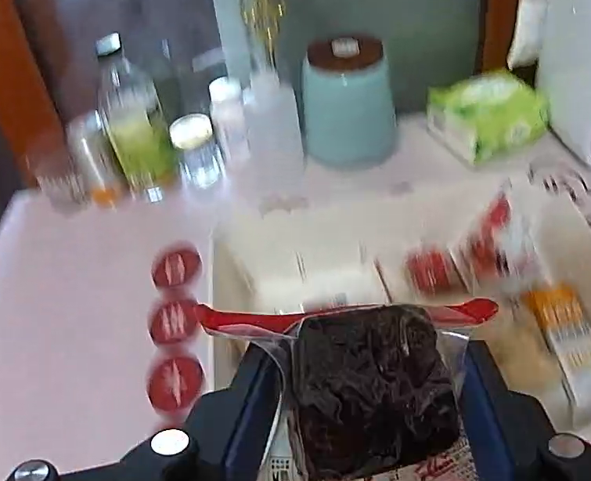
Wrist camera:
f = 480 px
### Need the closer of the spot at (564, 479) and the spot at (448, 152) to the camera.
The spot at (564, 479).

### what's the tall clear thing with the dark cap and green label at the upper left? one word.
bottle

### The spot at (564, 479) to the green tissue pack near (490, 117), how far (millimetres)?
527mm.

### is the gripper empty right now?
no, it's holding something

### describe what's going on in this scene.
a gripper is holding a clear packet with dark contents and a red top edge over a white box with a few packaged items in it. the box sits on a pale pinkish table with red round markings beside it. bottles, jars and a green pack are lined up along the back, and the picture is a bit blurry.

### For this image, determine the depth of the teal canister near (349, 109). (in millimetres)
524mm.

### Depth estimate for the green tissue pack near (490, 117), please. (in millimetres)
520mm.

